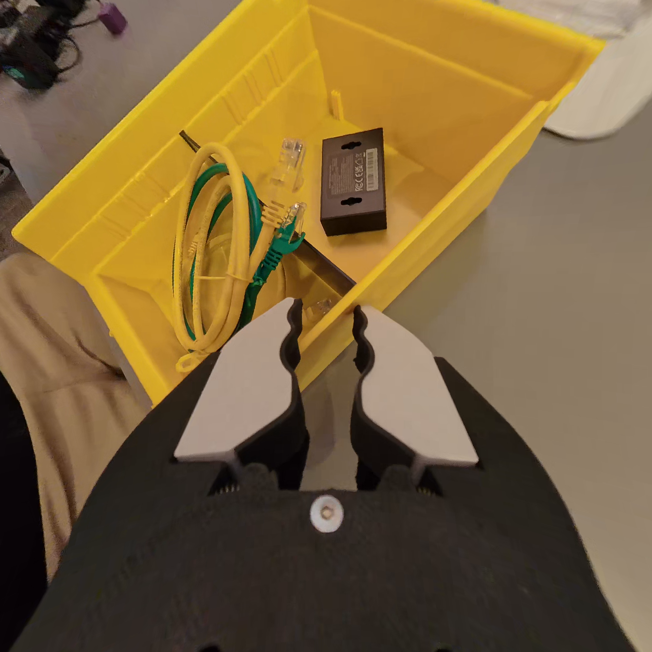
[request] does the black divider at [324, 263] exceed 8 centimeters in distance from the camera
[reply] Yes
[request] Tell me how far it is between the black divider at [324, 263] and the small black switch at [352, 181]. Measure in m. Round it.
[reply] Approximately 0.08 meters
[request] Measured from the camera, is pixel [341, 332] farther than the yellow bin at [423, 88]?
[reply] No
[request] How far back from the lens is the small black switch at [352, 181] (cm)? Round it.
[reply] Approximately 22 centimeters
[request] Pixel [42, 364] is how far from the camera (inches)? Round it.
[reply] Approximately 12 inches
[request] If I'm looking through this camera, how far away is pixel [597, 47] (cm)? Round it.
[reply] Approximately 12 centimeters
